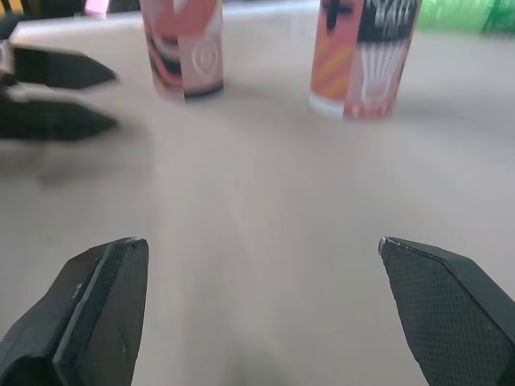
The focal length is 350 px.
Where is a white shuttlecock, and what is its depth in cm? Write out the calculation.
Pixel: (382, 58)
Opposite edges: (383, 43), (385, 97)
Size in pixels = √((385 - 383)² + (97 - 43)²) = 54 px
Physical size ≈ 3.8 cm
Depth = focal length × physical size / size in pixels = 350 × 3.8 / 54 = 24.6 cm
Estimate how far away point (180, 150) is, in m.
0.232
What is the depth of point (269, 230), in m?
0.170
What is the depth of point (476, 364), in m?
0.064
